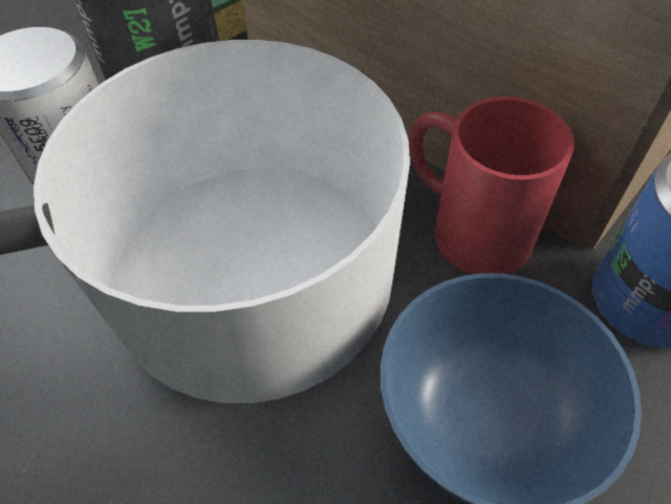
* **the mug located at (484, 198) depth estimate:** 35 cm.
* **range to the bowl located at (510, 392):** 36 cm.
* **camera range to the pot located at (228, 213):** 44 cm.
